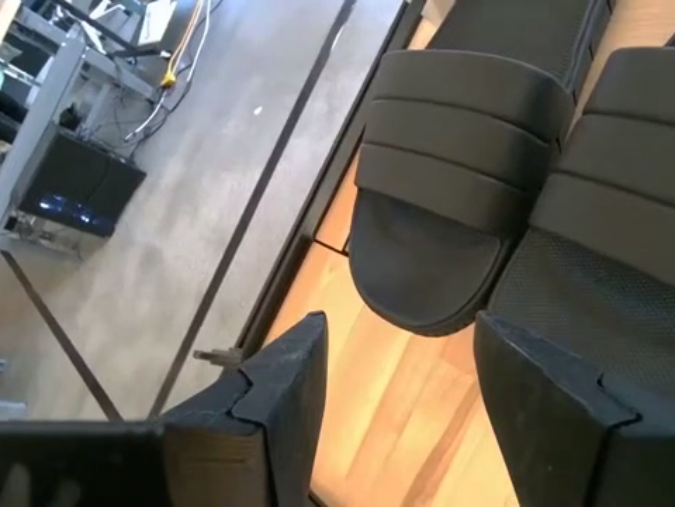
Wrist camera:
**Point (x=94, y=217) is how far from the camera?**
Approx. 2550 millimetres.

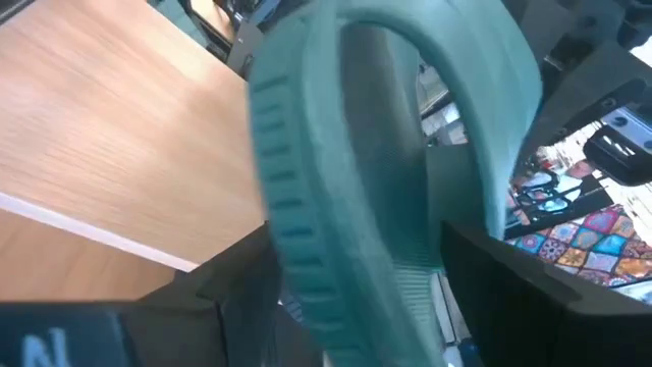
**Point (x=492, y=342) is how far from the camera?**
Approx. 69 millimetres.

